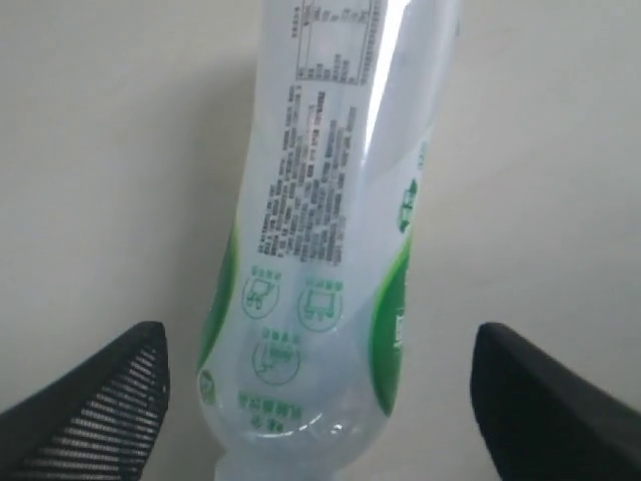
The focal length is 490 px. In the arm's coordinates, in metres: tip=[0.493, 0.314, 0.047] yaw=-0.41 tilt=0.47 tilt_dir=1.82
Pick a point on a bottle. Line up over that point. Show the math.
Bottle: at (321, 252)
Going straight down, the gripper lands at: (333, 351)
Error right in the image ~ -0.004 m
Error up in the image ~ 0.025 m
Image right, in the arm's axes = (cos(yaw), sin(yaw)) = (cos(-0.41), sin(-0.41)) = (0.917, -0.399)
Image up, in the arm's axes = (-sin(yaw), cos(yaw)) = (0.399, 0.917)
Move = error right * image right + error up * image up = -0.004 * (0.917, -0.399) + 0.025 * (0.399, 0.917) = (0.006, 0.025) m
New position = tip + move = (0.493, 0.314) + (0.006, 0.025) = (0.499, 0.339) m
Distance to move = sqrt(0.006**2 + 0.025**2) = 0.026 m
Lined up before moving (within 0.02 m)? 0.026 >= 0.02, so no
